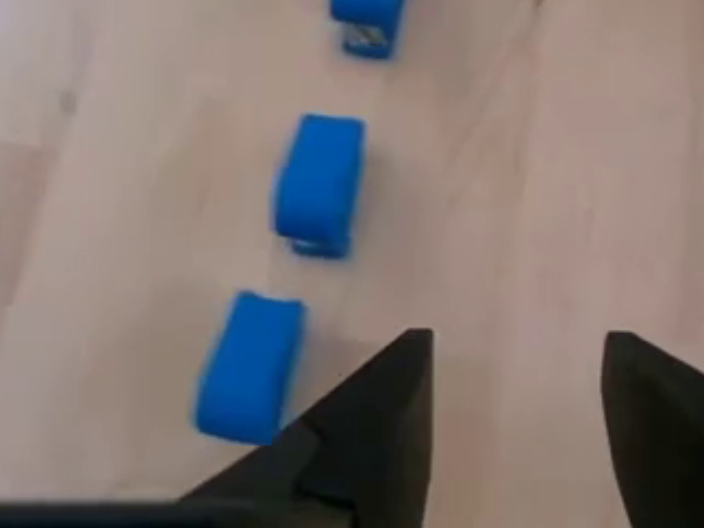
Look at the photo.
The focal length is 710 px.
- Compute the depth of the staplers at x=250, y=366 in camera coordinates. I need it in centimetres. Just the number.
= 18.2
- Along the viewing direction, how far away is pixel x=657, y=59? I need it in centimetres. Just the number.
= 20.2
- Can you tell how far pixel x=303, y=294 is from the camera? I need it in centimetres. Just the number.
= 20.4
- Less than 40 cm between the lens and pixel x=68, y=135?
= Yes
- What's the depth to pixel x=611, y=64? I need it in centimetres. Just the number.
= 20.5
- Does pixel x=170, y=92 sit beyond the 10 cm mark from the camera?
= Yes
